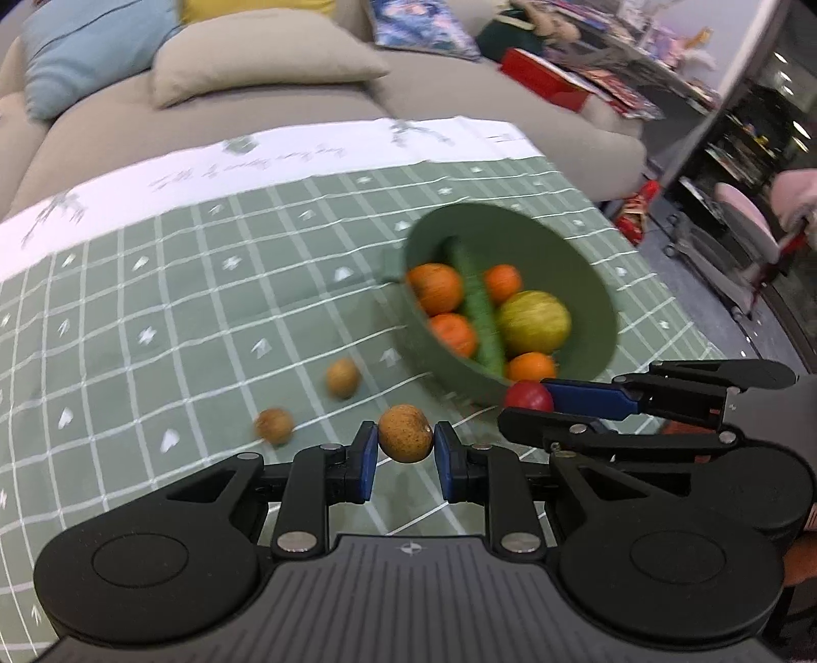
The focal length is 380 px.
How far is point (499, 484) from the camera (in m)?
0.086
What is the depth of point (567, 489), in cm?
8.1
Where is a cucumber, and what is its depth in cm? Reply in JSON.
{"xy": [478, 309], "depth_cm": 31.4}
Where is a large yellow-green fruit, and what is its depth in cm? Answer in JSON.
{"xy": [534, 323], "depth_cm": 30.7}
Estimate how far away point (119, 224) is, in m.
0.333
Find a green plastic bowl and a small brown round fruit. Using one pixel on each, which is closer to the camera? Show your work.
Green plastic bowl: pixel (498, 235), depth ≈ 36.3 cm
Small brown round fruit: pixel (404, 431), depth ≈ 15.2 cm
Comparison: 15.2 < 36.3
Closer to the camera: small brown round fruit
